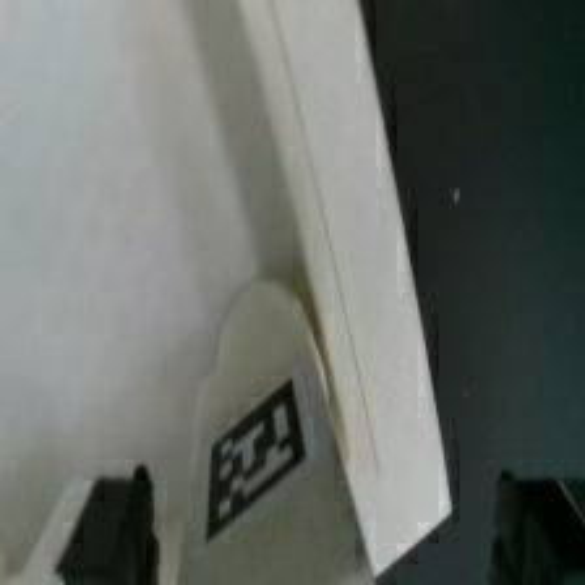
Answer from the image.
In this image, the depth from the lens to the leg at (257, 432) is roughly 3in.
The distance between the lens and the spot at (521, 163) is 6in.
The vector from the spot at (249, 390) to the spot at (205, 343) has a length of 2in.
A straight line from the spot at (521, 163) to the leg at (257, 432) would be 5in long.
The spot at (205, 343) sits 5in from the camera.
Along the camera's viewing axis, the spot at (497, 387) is 6in out.
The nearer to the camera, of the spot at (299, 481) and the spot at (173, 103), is the spot at (299, 481).
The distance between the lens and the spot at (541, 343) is 6in.
